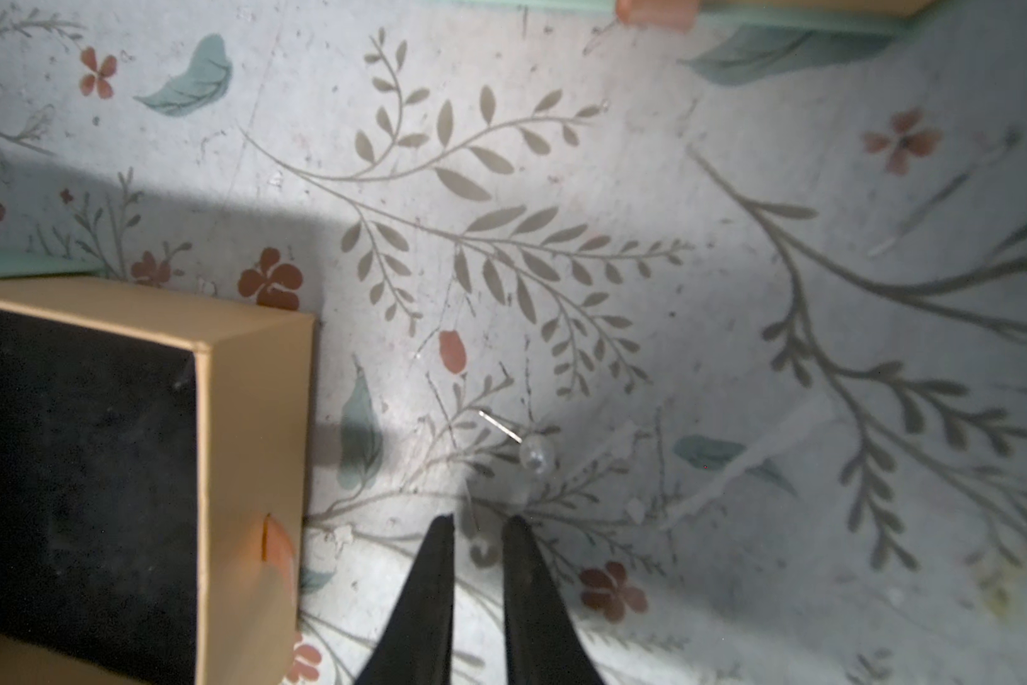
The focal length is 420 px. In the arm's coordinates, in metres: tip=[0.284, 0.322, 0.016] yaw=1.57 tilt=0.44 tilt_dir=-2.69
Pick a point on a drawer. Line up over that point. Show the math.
Drawer: pixel (65, 454)
Where the gripper would land: (490, 525)
Offset right in the image ≈ -0.095 m
Offset up in the image ≈ 0.016 m
Image right, in the arm's axes = (cos(yaw), sin(yaw)) = (cos(1.57), sin(1.57)) = (0.001, 1.000)
Image up, in the arm's axes = (-sin(yaw), cos(yaw)) = (-1.000, 0.001)
Move = offset right × image right + offset up × image up = -0.095 × (0.001, 1.000) + 0.016 × (-1.000, 0.001) = (-0.016, -0.095) m
Target = tip + move = (0.284, 0.322) + (-0.016, -0.095) = (0.268, 0.227) m
Distance to move = √((-0.016)² + (-0.095)²) = 0.096 m
Lined up already (within 0.02 m)? 0.096 ≥ 0.02, so no
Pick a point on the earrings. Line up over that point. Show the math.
Earrings: pixel (479, 543)
Where the gripper would land: (490, 525)
Offset right in the image ≈ -0.002 m
Offset up in the image ≈ -0.005 m
Image right, in the arm's axes = (cos(yaw), sin(yaw)) = (cos(1.57), sin(1.57)) = (0.001, 1.000)
Image up, in the arm's axes = (-sin(yaw), cos(yaw)) = (-1.000, 0.001)
Move = offset right × image right + offset up × image up = -0.002 × (0.001, 1.000) + (-0.005) × (-1.000, 0.001) = (0.005, -0.002) m
Target = tip + move = (0.284, 0.322) + (0.005, -0.002) = (0.289, 0.320) m
Distance to move = √(0.005² + (-0.002)²) = 0.005 m
Lined up already (within 0.02 m)? 0.005 < 0.02, so yes
